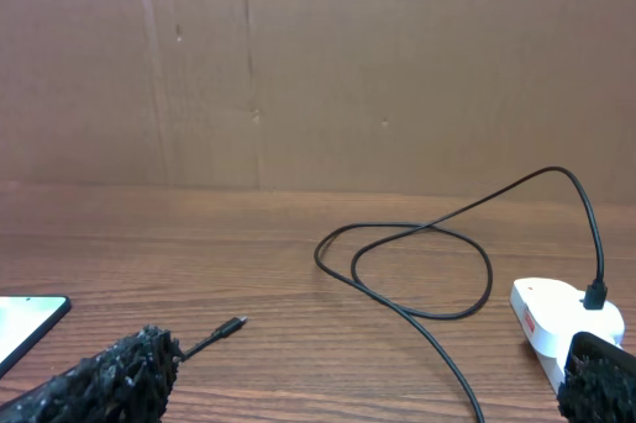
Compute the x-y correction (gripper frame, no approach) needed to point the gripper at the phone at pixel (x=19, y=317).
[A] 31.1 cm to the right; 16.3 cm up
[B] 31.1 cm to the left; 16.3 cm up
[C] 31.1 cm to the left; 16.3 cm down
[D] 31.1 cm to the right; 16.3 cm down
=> C
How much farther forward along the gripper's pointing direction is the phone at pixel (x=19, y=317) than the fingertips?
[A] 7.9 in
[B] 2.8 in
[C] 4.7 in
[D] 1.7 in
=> A
